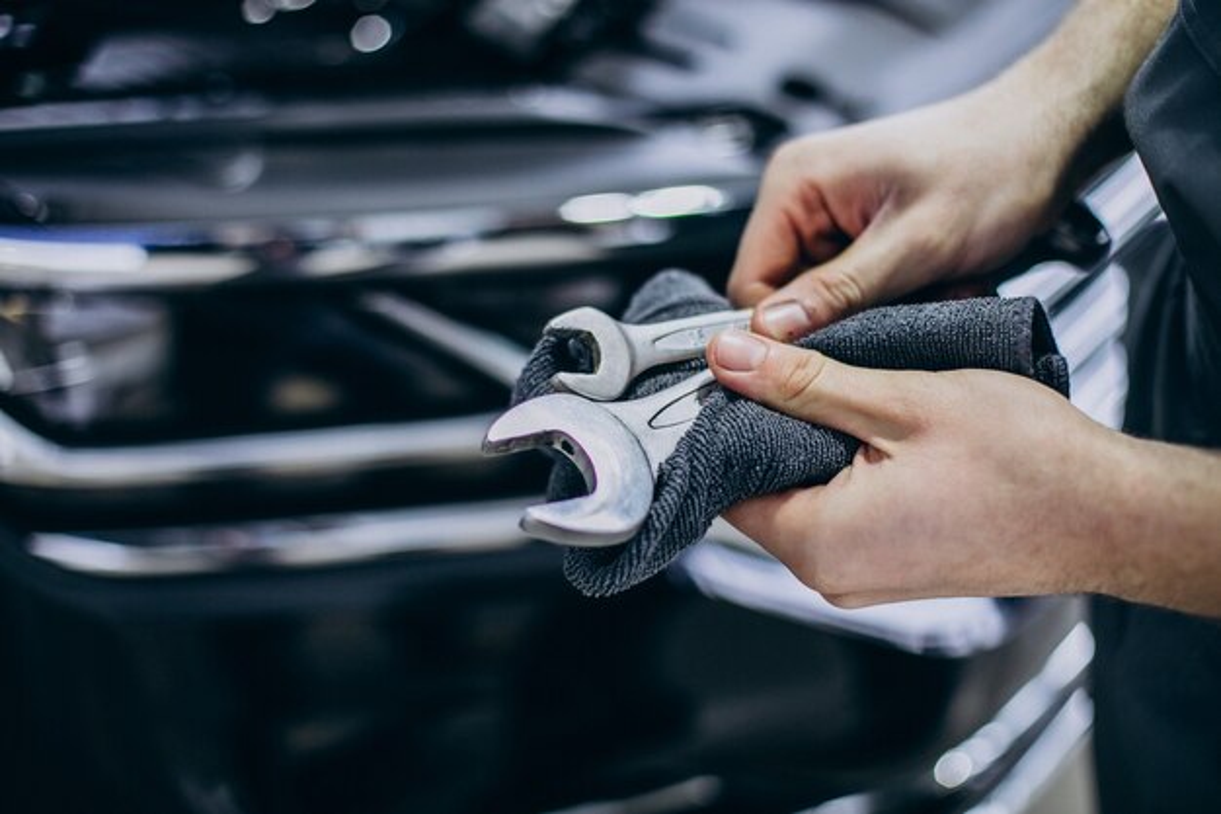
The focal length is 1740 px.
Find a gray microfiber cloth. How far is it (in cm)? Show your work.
Location: (763, 432)
Edge pixels: (552, 498), (1040, 307)
Span in pixels = sqrt((1040 - 552)^2 + (498 - 307)^2) = 524 px
Real span ≈ 27.0 cm
Distance = focal length * real span / span in pixels = 1740 * 27.0 / 524 = 89.7 cm
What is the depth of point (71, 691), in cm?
110.1
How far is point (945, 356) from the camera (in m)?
0.91
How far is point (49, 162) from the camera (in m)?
1.18
